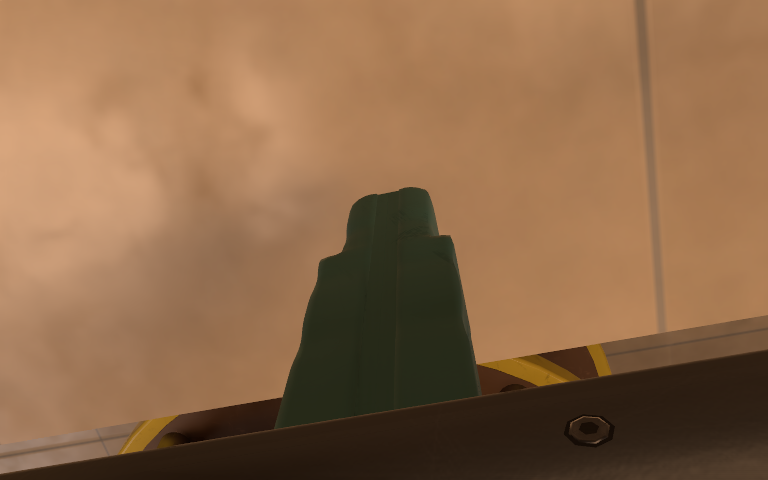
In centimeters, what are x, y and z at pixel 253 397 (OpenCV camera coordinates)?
(-5.7, 6.9, 29.5)

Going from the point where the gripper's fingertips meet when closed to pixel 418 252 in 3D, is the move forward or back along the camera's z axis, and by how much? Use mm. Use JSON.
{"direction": "back", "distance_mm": 47}

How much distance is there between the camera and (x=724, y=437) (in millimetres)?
62

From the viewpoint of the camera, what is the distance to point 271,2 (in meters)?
0.229

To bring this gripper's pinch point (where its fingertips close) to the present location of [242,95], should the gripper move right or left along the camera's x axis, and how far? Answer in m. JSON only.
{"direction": "left", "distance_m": 0.055}

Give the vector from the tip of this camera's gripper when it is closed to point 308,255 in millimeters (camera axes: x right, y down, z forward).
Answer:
(-34, 8, 81)

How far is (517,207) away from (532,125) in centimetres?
3.2

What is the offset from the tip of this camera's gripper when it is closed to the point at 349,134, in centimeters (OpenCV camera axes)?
(-1.6, -3.6, 6.1)

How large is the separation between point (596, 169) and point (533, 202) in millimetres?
26

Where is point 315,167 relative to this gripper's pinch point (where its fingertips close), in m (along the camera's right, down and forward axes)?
(-0.029, -0.025, 0.067)

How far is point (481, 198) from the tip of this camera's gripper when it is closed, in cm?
7.9

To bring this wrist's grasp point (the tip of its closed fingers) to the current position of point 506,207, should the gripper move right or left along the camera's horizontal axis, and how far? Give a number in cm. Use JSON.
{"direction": "right", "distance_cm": 4.3}

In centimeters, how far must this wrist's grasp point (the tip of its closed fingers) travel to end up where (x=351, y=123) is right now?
7.4

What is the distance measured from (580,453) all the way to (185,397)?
260 mm

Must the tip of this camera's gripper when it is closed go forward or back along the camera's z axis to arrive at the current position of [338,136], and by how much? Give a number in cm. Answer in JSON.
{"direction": "forward", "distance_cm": 6.2}

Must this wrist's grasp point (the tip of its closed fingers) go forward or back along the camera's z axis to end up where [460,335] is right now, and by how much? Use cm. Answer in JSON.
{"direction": "back", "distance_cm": 7.8}

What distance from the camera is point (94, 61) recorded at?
239 mm

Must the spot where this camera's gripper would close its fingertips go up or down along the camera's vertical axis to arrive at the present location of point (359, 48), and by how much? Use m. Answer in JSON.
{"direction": "up", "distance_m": 0.064}

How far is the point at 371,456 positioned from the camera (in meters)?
0.070

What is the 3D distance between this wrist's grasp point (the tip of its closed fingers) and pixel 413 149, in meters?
0.070
